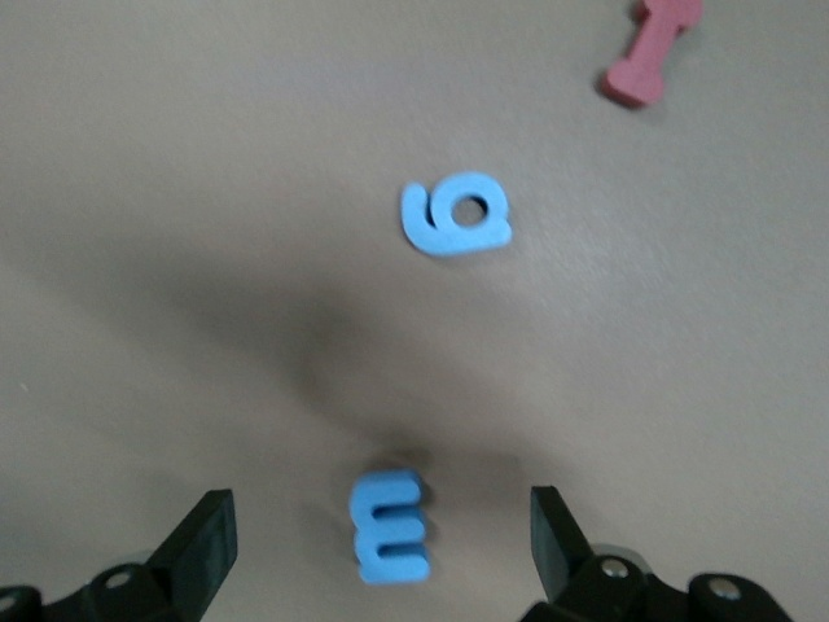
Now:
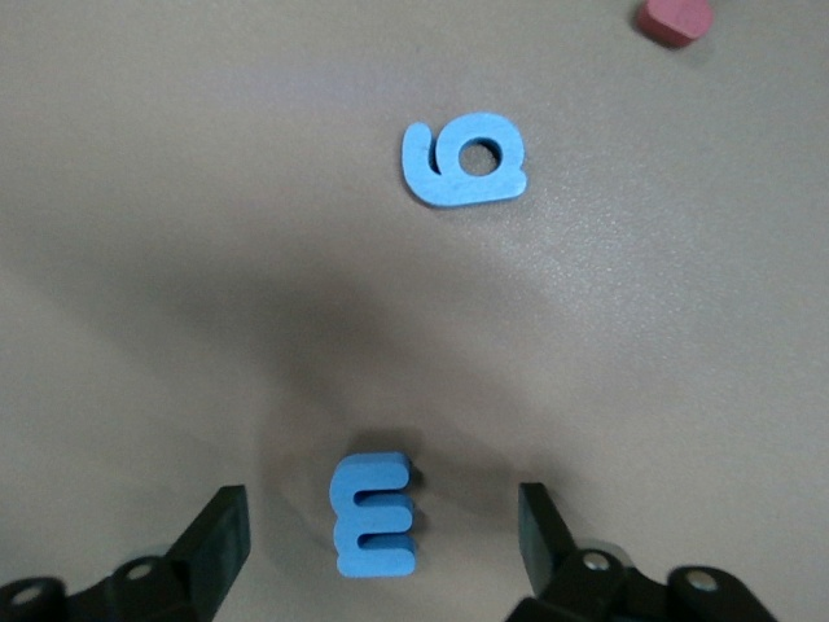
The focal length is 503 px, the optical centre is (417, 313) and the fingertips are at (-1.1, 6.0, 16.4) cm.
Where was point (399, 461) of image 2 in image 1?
[410, 479]
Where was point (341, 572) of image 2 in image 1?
[363, 580]
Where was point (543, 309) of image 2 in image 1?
[531, 337]
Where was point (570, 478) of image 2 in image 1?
[566, 484]
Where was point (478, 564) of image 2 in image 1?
[489, 567]
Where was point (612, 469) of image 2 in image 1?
[601, 475]
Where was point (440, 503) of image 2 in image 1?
[449, 512]
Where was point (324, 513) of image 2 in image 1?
[345, 526]
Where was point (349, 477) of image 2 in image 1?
[365, 493]
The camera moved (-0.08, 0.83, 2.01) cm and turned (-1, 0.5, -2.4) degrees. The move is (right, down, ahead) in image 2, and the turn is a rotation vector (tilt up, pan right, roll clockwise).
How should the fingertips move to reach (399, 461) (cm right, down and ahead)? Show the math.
Same point in image 1: (410, 479)
Lens distortion: small
Corrected for the turn = (410, 479) rotated by (1, -0.5, 2.4) degrees = (399, 469)
Shift in y = 469 - 461 = 8 px, too small to triangulate
Depth by eye ≈ 14.5 cm
Right of the camera = (x - centre x) × depth / focal length = (399 - 417) × 14.5 / 503 = -0.5 cm
Down from the camera = (y - centre y) × depth / focal length = (461 - 313) × 14.5 / 503 = 4.3 cm
Offset = (right, down, depth) - fingertips = (-0.5, 4.3, 14.5) - (-1.1, 6.0, 16.4) = (0.6, -1.7, -1.9) cm
If I closed now, would that point be between the fingertips? no
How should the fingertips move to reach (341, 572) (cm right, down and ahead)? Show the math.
Same point in image 1: (363, 580)
Lens distortion: small
Corrected for the turn = (363, 580) rotated by (1, -0.5, 2.4) degrees = (348, 567)
Shift in x = 348 - 341 = 7 px, too small to triangulate
Depth by eye ≈ 14.8 cm
Right of the camera = (x - centre x) × depth / focal length = (341 - 417) × 14.8 / 503 = -2.2 cm
Down from the camera = (y - centre y) × depth / focal length = (572 - 313) × 14.8 / 503 = 7.6 cm
Offset = (right, down, depth) - fingertips = (-2.2, 7.6, 14.8) - (-1.1, 6.0, 16.4) = (-1.1, 1.6, -1.6) cm
If I closed now, would that point be between the fingertips? maybe
